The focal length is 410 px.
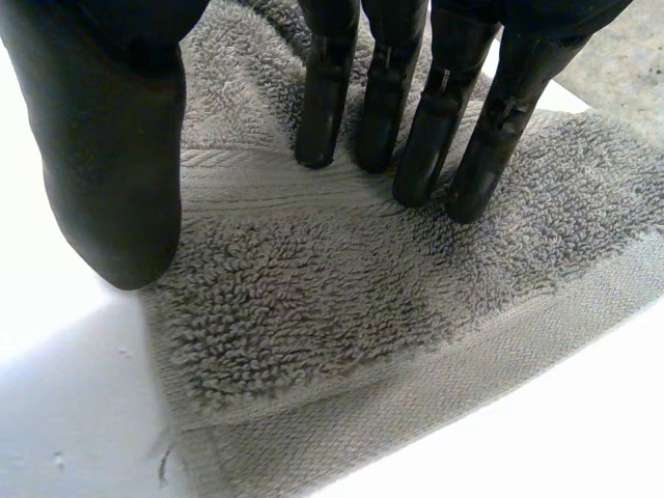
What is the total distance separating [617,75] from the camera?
0.575 meters

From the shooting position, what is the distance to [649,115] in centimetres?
56.3

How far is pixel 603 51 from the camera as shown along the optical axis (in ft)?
1.898

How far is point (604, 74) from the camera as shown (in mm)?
584
